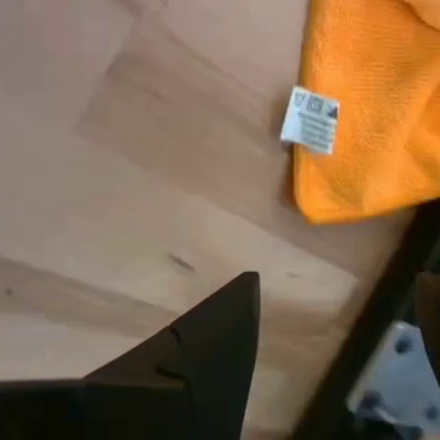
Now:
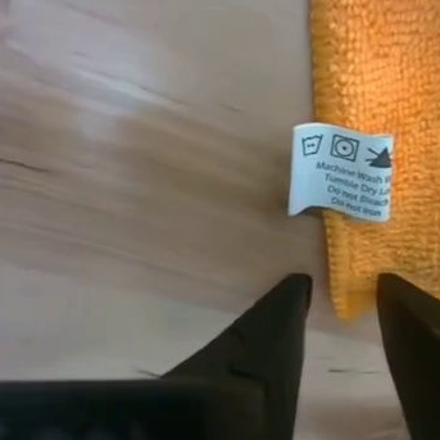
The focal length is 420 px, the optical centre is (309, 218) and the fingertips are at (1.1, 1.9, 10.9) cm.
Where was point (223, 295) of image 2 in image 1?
[235, 202]
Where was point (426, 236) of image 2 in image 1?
[349, 168]
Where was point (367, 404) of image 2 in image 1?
[309, 308]
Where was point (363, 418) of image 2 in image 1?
[304, 319]
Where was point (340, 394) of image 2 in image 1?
[292, 295]
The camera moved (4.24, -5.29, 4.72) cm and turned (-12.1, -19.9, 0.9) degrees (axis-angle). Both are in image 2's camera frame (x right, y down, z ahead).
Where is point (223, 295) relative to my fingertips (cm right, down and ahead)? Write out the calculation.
In image 1: (235, 202)
Lens distortion: small
Corrected for the turn = (235, 202) rotated by (12.1, 19.9, -0.9) degrees = (382, 110)
Parallax in y = 110 - 295 = -185 px
Pixels from centre = 110 - 218 = -108 px
Depth = (focal length * move down - pixels from centre * move ahead) / parallax = (420 * (-5.29) - (-108) * 4.72) / (-185) = (-2221.8 - (-509.76)) / (-185) = -1712.04 / (-185) = 9.3 cm
Right of the camera = (x - centre x) * depth / focal length = (223 - 309) * 9.3 / 420 = -1.9 cm
Down from the camera = (y - centre y) * depth / focal length = (295 - 218) * 9.3 / 420 = 1.7 cm
From the fingertips = (right, down, depth) - fingertips = (-1.9, 1.7, 9.3) - (1.1, 1.9, 10.9) = (-3.0, -0.2, -1.6) cm
Would the fingertips close on that exact spot? maybe
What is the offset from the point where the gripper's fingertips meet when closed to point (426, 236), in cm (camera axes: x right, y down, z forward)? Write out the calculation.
In image 1: (349, 168)
Lens distortion: small
Corrected for the turn = (349, 168) rotated by (12.1, 19.9, -0.9) degrees = (513, 61)
Parallax in y = 61 - 236 = -175 px
Pixels from centre = 61 - 218 = -157 px
Depth = (focal length * move down - pixels from centre * move ahead) / parallax = (420 * (-5.29) - (-157) * 4.72) / (-175) = (-2221.8 - (-741.04)) / (-175) = -1480.76 / (-175) = 8.5 cm
Right of the camera = (x - centre x) * depth / focal length = (426 - 309) * 8.5 / 420 = 2.4 cm
Down from the camera = (y - centre y) * depth / focal length = (236 - 218) * 8.5 / 420 = 0.4 cm
From the fingertips = (right, down, depth) - fingertips = (2.4, 0.4, 8.5) - (1.1, 1.9, 10.9) = (1.3, -1.5, -2.4) cm
Would the fingertips close on that exact spot? no
